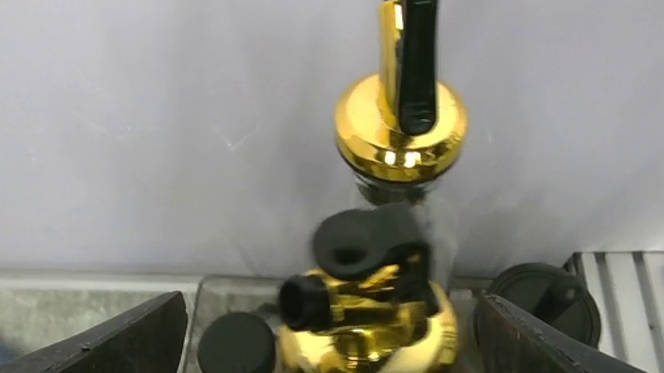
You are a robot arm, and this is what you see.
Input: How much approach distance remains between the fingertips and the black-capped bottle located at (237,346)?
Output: 4.8 cm
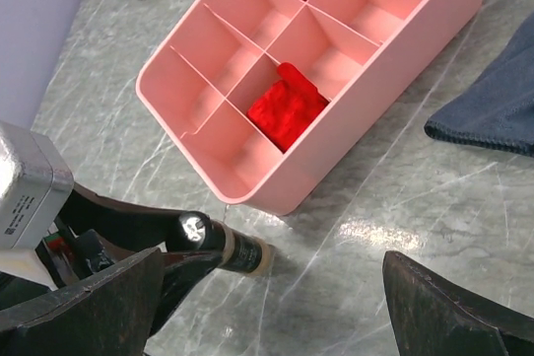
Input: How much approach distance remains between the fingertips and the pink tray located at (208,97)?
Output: 33.9 cm
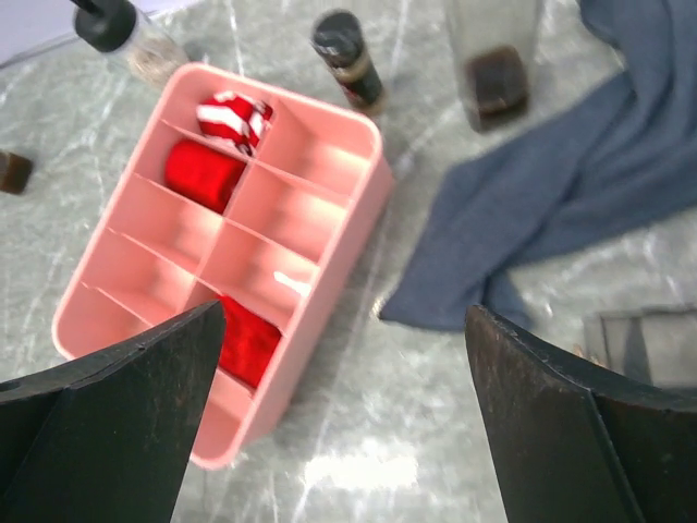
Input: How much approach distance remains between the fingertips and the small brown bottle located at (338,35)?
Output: 26.8 cm
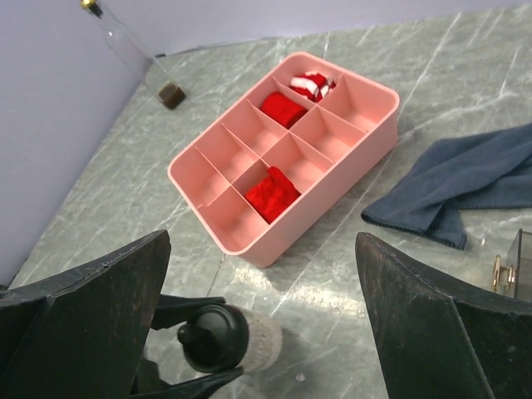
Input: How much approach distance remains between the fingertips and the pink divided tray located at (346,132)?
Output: 30.0 cm
